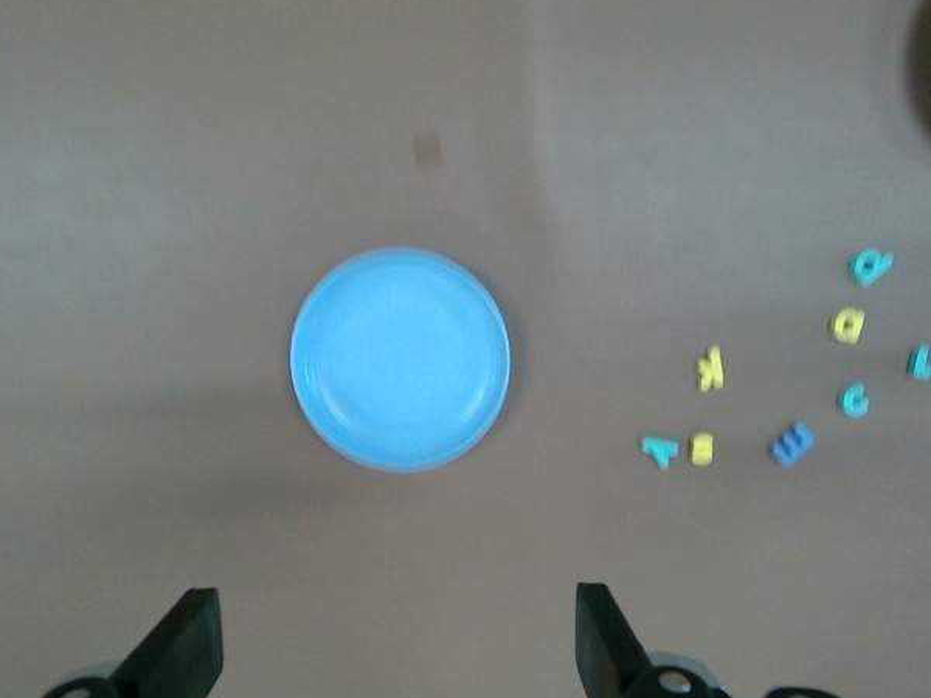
(1) Is the blue plate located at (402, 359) less than 30 centimeters away from the gripper tips or not?
Solution: no
